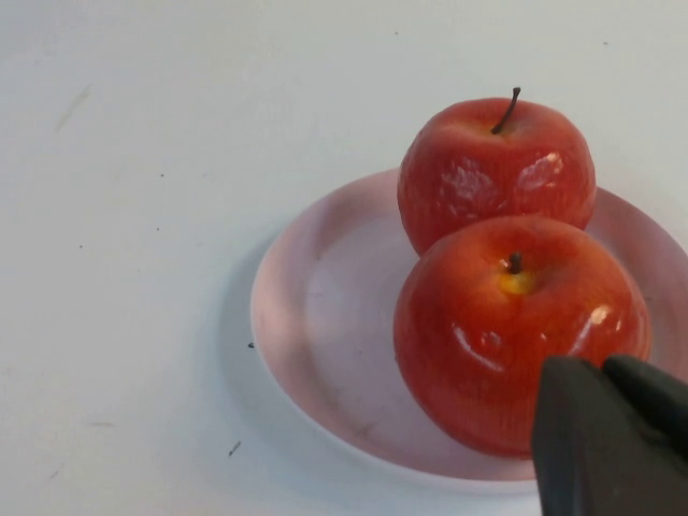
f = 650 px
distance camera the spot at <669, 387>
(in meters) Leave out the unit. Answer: 0.10
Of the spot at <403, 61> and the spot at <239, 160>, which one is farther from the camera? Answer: spot at <403, 61>
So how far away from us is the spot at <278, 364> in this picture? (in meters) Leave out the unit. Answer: 0.26
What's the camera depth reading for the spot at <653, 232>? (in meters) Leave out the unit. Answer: 0.29
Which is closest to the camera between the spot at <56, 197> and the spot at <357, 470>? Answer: spot at <357, 470>
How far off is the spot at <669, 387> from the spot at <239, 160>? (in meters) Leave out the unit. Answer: 0.33
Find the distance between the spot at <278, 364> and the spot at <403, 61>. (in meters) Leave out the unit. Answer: 0.30
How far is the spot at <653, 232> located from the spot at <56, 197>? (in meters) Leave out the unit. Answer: 0.32
